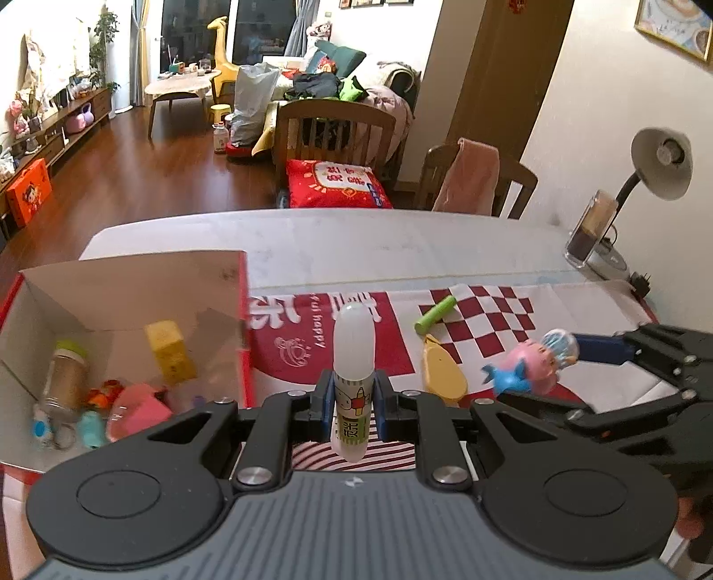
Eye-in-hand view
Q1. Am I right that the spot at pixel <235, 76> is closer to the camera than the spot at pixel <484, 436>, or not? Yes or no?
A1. no

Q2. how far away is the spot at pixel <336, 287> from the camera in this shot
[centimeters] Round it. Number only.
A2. 44

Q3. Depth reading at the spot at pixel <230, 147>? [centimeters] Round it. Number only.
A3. 216

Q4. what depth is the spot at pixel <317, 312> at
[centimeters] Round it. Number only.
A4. 41

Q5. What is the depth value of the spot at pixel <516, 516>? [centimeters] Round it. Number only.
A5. 4

